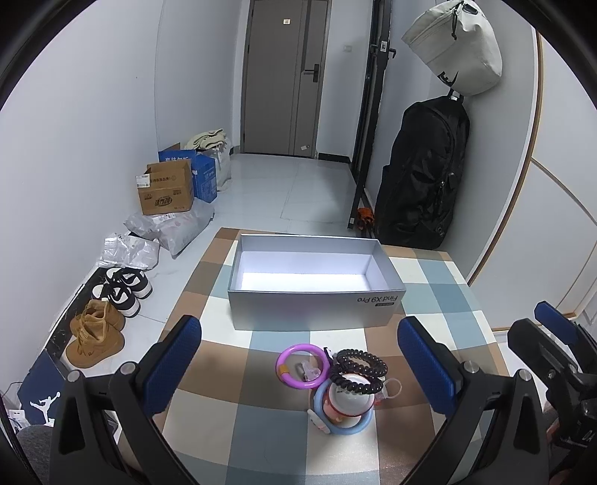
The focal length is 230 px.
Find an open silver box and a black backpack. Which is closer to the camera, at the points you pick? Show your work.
Open silver box: at (313, 304), depth: about 21.9 cm
Black backpack: at (422, 179), depth: about 46.3 cm
Comparison: 21.9 < 46.3
Answer: open silver box
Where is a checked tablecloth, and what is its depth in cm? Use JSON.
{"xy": [261, 422], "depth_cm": 16.0}
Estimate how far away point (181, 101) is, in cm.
111.6
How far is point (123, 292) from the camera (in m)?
0.63
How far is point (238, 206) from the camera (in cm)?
137.0
